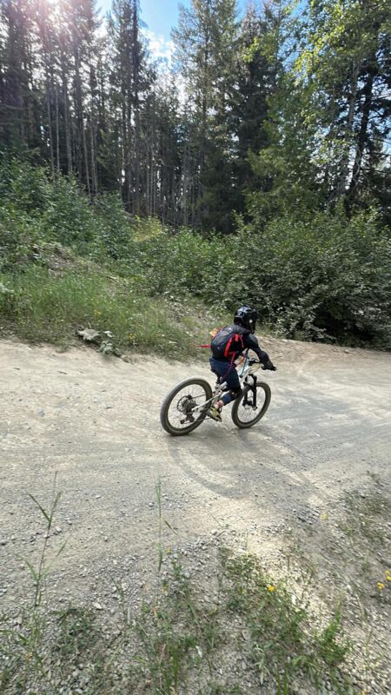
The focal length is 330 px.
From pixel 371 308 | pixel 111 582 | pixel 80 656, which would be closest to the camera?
pixel 80 656

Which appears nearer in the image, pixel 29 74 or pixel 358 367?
pixel 358 367

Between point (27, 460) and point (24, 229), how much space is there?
8138mm

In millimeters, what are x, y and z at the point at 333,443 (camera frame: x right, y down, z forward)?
(1953, 1362, 4609)

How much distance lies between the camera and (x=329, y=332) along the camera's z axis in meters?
11.6

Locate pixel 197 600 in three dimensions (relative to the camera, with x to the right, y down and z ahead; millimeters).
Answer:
(13, 1563, 2006)

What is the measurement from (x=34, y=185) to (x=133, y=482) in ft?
44.4

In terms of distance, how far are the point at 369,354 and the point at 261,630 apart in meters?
9.91

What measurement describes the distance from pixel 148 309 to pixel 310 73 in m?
14.6

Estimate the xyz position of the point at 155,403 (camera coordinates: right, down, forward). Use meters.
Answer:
(-0.57, 0.81, 4.72)

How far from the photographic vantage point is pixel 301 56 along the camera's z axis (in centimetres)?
1248

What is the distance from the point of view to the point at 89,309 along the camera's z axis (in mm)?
6754

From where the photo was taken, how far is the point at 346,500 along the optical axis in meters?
3.39

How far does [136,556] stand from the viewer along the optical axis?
2240 millimetres

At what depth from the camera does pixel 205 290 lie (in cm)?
1184

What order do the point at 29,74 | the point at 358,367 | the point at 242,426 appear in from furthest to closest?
the point at 29,74 → the point at 358,367 → the point at 242,426

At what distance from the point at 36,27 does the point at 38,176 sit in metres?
25.1

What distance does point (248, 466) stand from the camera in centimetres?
371

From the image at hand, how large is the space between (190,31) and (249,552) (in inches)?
1553

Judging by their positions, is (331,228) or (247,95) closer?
(331,228)

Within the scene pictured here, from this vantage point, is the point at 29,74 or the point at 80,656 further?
the point at 29,74

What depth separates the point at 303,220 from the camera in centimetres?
1659

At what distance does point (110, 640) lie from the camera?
1703 millimetres
